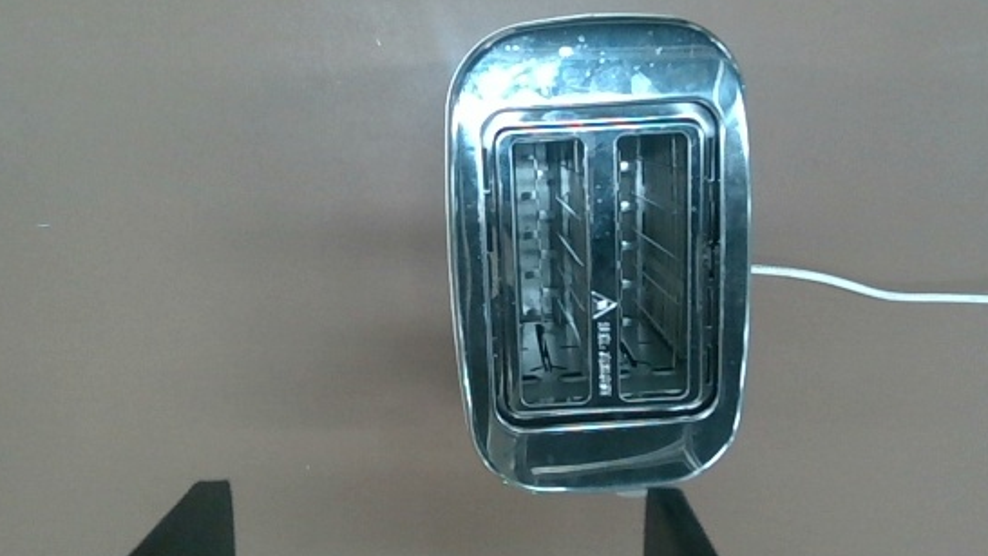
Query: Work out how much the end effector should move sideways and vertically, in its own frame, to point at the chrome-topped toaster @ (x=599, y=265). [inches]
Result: 2.7 in right, 1.1 in up
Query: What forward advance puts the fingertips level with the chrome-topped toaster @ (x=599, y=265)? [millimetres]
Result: 199 mm
